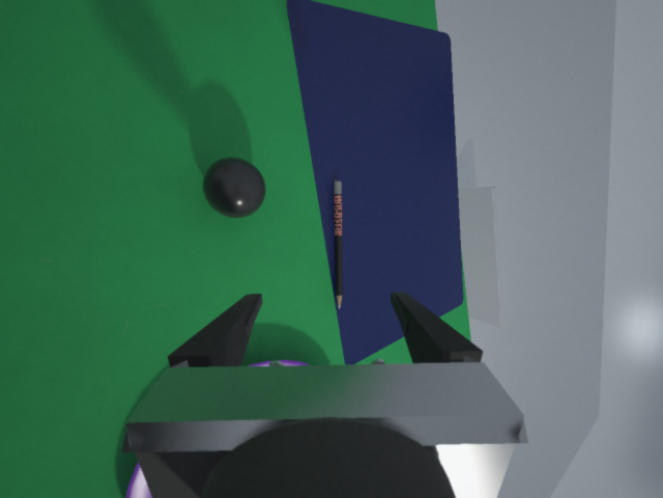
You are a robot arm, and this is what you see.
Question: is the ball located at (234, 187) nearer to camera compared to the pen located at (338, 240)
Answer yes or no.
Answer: Yes

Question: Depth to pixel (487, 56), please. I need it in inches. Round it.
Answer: Roughly 70 in

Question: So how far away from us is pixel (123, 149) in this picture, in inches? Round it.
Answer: Roughly 7 in

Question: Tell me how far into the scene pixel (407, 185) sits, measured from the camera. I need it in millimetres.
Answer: Roughly 302 mm

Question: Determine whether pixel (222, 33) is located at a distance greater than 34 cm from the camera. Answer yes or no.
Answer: No

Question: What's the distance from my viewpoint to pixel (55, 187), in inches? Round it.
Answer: Roughly 6 in

